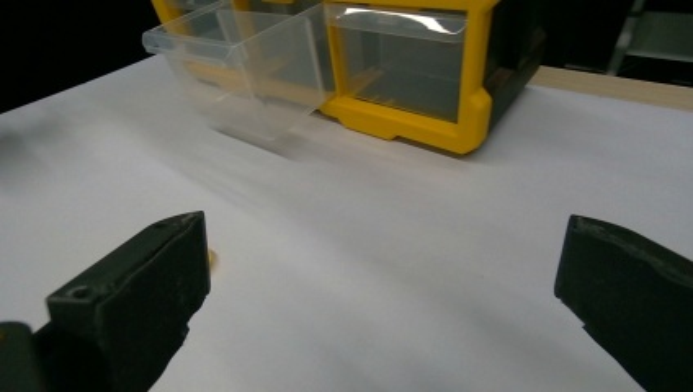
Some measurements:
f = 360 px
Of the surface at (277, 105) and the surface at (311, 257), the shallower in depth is the surface at (311, 257).
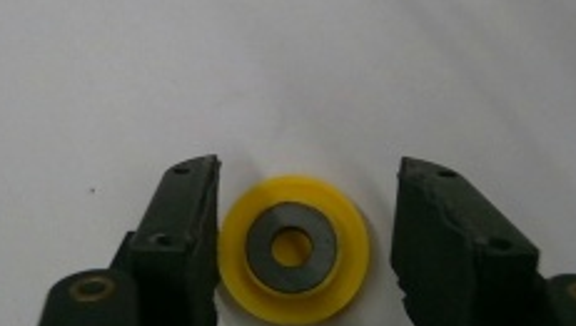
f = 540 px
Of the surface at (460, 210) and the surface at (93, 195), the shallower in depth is the surface at (460, 210).
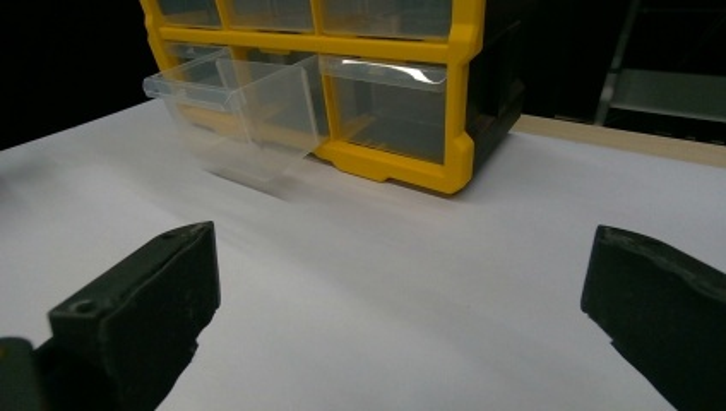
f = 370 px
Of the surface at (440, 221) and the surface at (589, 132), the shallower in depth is the surface at (440, 221).
